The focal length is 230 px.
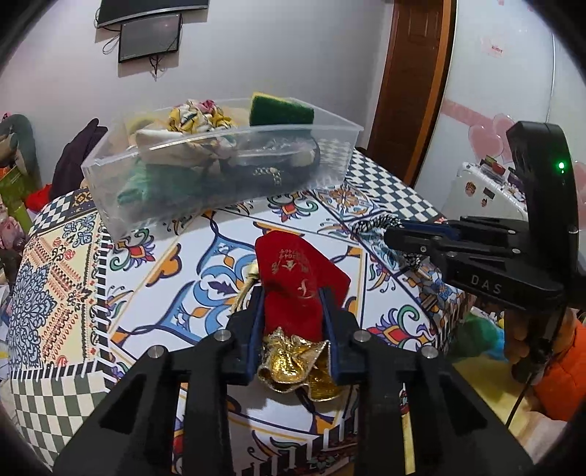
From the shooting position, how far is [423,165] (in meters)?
1.214

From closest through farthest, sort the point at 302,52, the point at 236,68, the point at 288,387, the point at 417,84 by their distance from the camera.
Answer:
the point at 288,387 → the point at 236,68 → the point at 302,52 → the point at 417,84

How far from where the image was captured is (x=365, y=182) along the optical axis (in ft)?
0.901

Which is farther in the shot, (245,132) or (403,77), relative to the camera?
(403,77)

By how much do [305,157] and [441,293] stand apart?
171 mm

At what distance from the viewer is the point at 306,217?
204mm

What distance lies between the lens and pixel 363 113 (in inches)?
81.07

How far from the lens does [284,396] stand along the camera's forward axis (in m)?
0.094

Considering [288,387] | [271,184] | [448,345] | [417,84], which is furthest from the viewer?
[417,84]

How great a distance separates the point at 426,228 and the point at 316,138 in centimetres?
12.4

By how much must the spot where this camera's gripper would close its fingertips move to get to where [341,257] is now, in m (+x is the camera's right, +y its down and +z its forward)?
(0.038, -0.019, 0.040)

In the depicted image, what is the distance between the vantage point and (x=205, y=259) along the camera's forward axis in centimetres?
15.5

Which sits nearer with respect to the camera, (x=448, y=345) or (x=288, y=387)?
(x=288, y=387)

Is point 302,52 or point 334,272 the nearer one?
point 334,272

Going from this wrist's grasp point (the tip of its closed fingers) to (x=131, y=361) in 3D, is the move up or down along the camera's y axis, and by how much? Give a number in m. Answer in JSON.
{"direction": "down", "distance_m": 0.038}

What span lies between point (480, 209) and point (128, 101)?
1.945 meters

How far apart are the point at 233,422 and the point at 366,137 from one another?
8.607 feet

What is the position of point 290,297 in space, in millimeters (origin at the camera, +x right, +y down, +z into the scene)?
(-1, 30, 107)

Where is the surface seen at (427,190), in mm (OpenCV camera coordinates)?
(857, -294, 1237)

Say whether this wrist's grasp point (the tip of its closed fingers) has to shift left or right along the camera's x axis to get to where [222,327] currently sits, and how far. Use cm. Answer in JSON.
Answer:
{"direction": "left", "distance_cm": 4.1}

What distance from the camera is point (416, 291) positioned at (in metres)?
0.153

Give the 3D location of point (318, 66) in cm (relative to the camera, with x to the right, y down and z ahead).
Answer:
(21.2, -142.3, 148.4)

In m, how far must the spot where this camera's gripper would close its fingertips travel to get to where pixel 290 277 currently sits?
0.023

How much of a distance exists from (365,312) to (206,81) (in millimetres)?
1638

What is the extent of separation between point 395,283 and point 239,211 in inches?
5.71

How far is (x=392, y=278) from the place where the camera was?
0.160 m

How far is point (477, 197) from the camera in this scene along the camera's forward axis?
620mm
